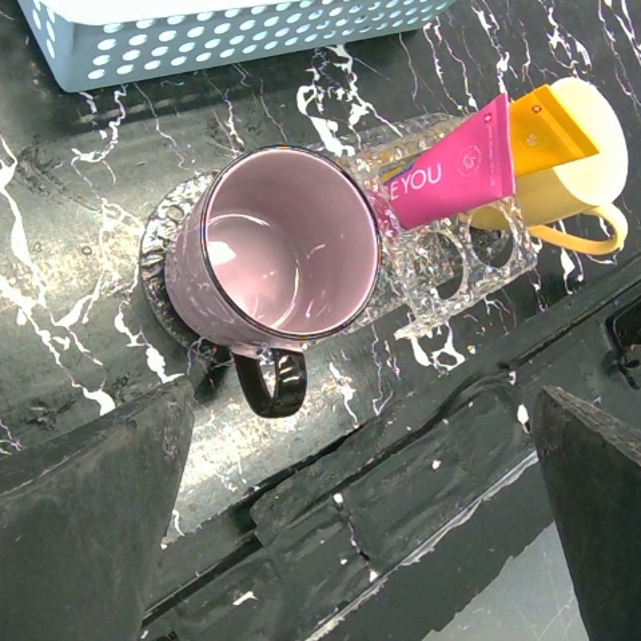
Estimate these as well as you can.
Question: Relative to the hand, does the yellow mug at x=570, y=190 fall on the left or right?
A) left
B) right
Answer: B) right

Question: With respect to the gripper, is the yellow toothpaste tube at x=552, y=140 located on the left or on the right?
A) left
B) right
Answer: B) right

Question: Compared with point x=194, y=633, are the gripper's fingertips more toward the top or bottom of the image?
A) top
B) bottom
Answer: A) top

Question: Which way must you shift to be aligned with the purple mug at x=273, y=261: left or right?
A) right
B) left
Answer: B) left

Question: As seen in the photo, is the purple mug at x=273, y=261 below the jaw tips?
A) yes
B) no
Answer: B) no

